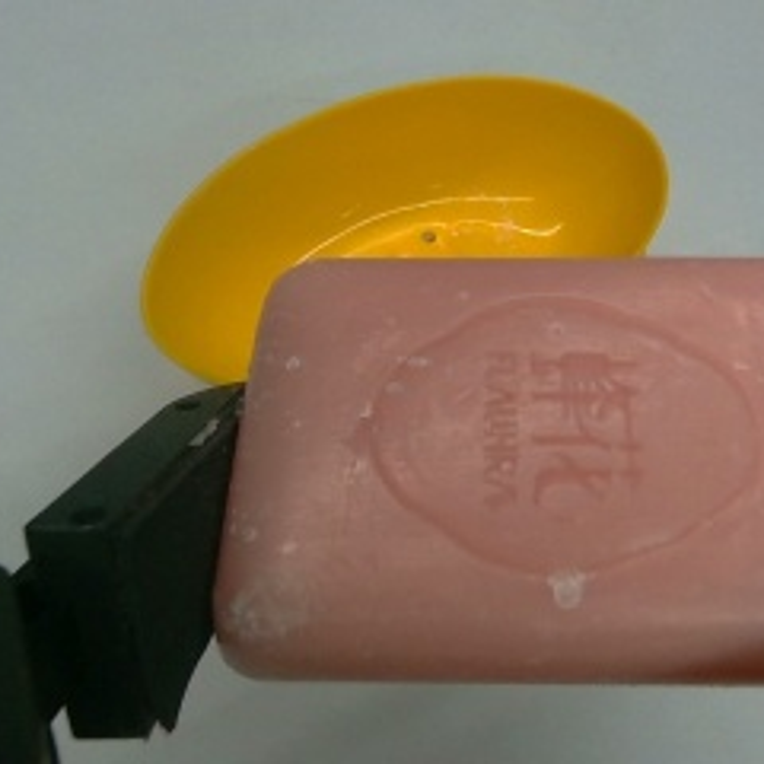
Prompt: Judging by the image, how wide do you think the embossed oval stamp @ (561,469) is?
A) 3.6 cm B) 1.2 cm C) 2.1 cm D) 6.2 cm
Response: A

Prompt: Need depth of the embossed oval stamp @ (561,469) from the camera.
A) 14.0 cm B) 7.5 cm
Response: B

Prompt: How far back from the lens is the shallow orange plastic dish @ (412,198)?
A) 33.6 cm B) 18.5 cm
Response: B

